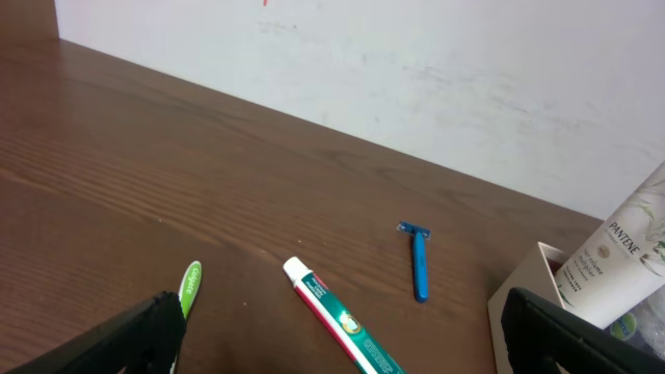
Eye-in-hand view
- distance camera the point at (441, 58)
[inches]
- 20.7 inches
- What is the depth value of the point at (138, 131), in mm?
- 433 millimeters
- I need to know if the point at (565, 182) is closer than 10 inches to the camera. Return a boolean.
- False
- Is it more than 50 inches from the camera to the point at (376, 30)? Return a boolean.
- False
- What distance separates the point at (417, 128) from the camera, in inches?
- 23.2 inches
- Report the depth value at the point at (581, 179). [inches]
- 23.5 inches
